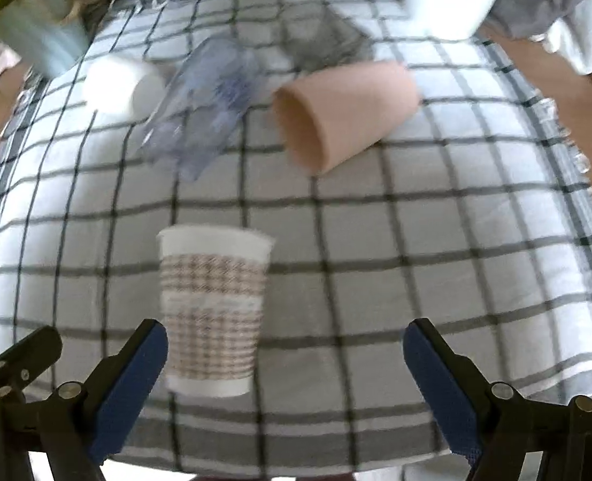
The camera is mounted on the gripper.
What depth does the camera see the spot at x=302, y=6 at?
Estimated at 14.3 inches.
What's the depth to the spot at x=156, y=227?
10.0 inches from the camera.
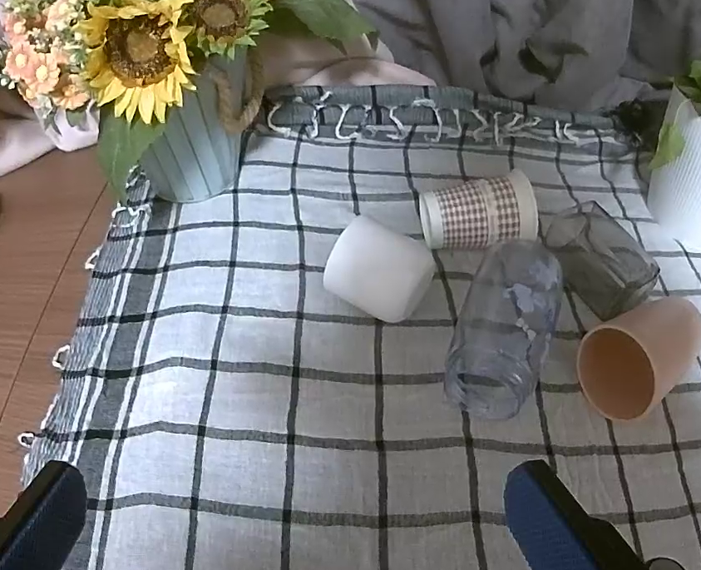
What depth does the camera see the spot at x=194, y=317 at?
Estimated at 15.6 inches.
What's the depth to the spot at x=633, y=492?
12.0 inches from the camera.
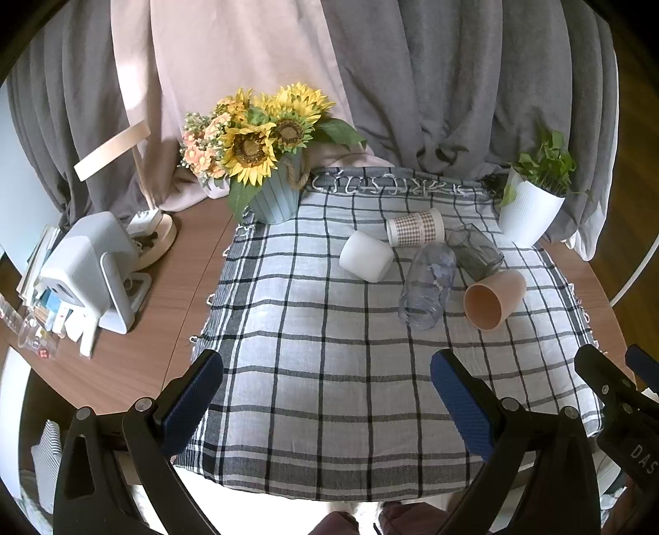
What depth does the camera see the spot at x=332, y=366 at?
Estimated at 12.5 inches.
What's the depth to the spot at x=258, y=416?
10.8 inches from the camera.
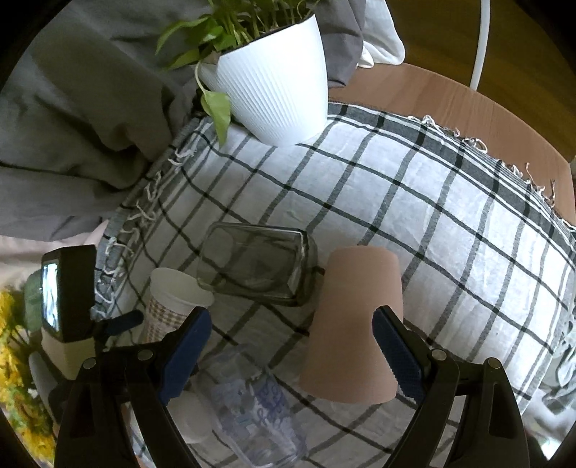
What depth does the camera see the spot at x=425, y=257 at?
Estimated at 7.2 inches.
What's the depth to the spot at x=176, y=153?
11.8 inches from the camera.
